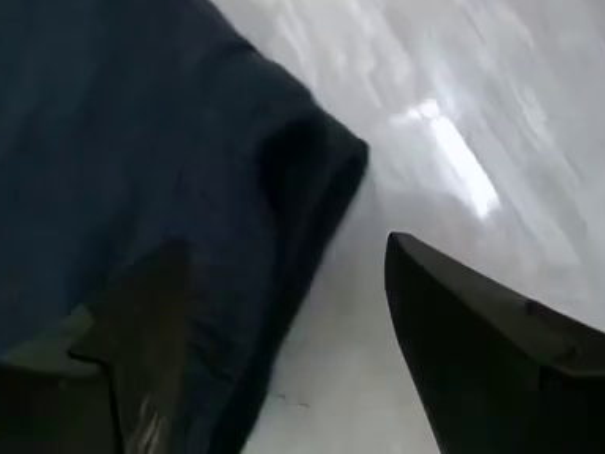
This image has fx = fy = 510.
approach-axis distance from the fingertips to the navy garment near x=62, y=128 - 3.4 inches
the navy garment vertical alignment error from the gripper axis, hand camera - 0.2 inches up
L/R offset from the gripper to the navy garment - 3.0 inches to the left
